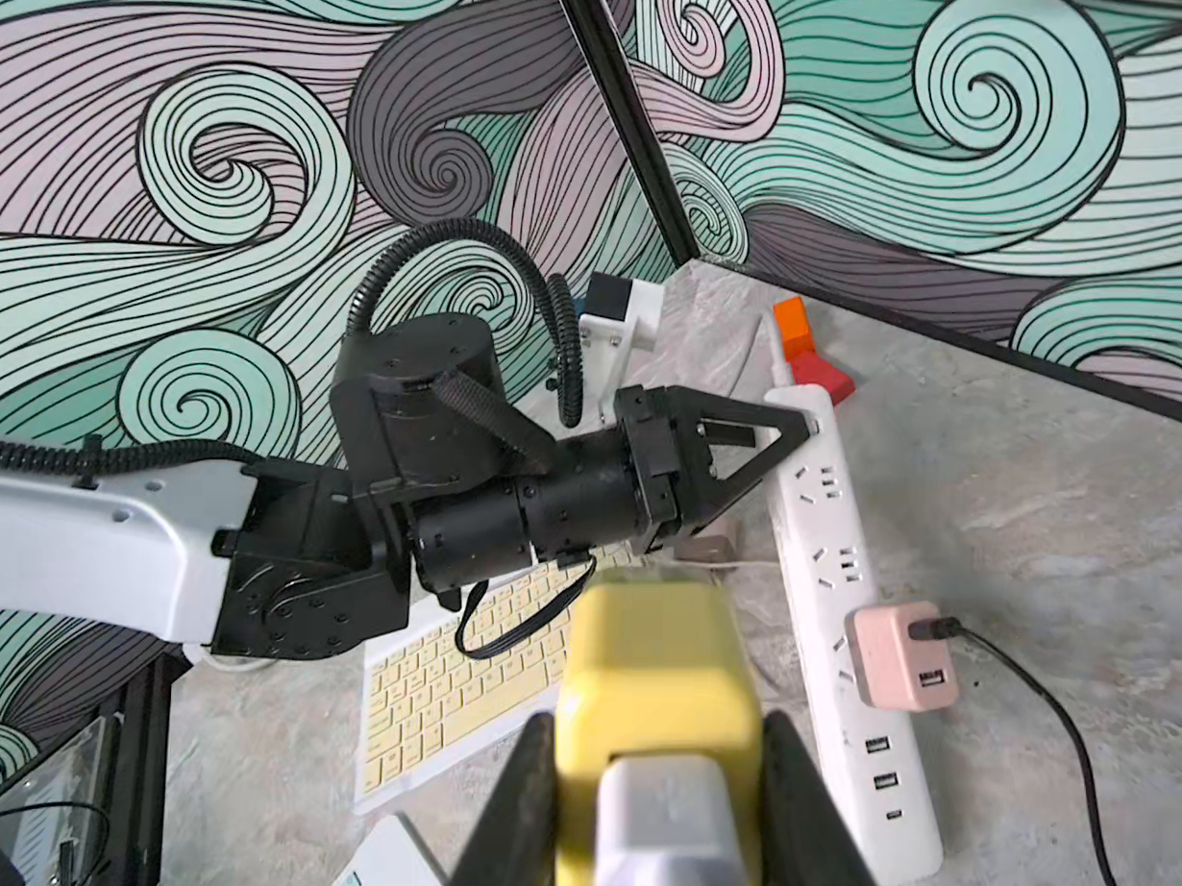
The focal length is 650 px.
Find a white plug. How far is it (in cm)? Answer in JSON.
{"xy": [664, 829], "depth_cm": 6.9}
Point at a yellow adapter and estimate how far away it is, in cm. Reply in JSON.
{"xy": [652, 649], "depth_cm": 8.8}
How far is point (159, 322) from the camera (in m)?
0.611
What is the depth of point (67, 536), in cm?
25.7
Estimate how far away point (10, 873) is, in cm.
42.3
